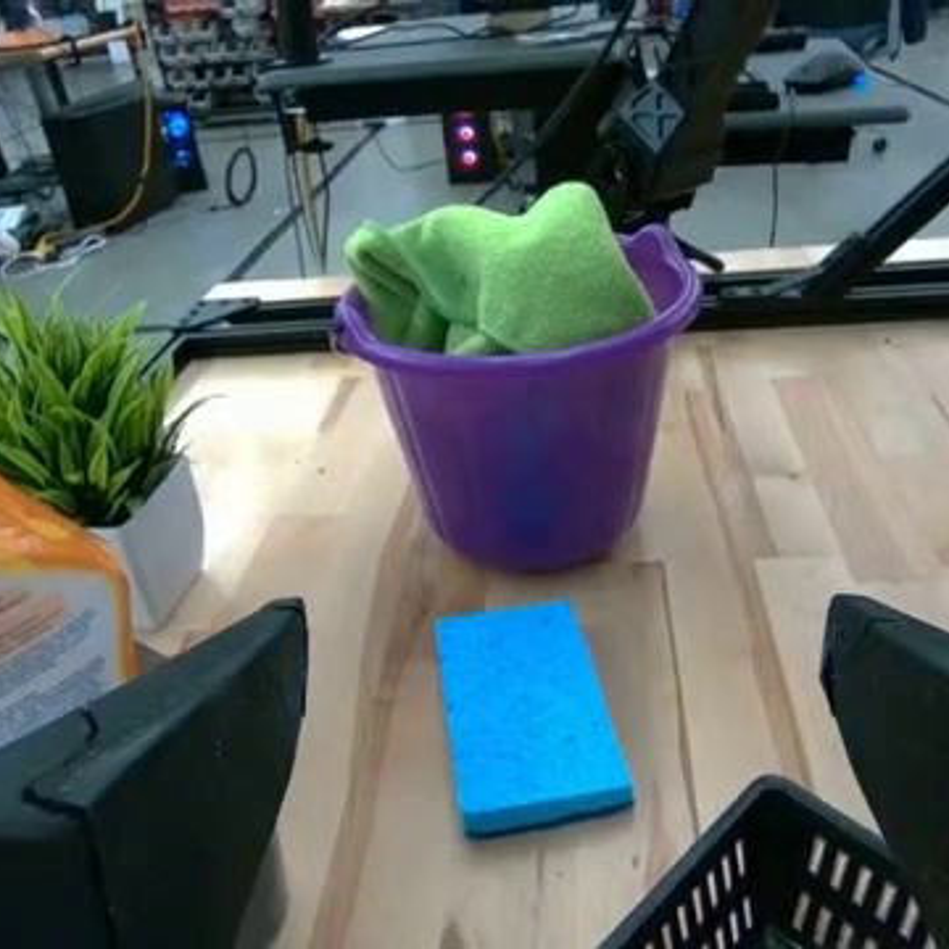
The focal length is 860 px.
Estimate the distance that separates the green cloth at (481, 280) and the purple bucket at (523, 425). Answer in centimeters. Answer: 7 centimeters
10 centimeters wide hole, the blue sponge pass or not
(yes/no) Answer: yes
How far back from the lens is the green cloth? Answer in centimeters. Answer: 37 centimeters
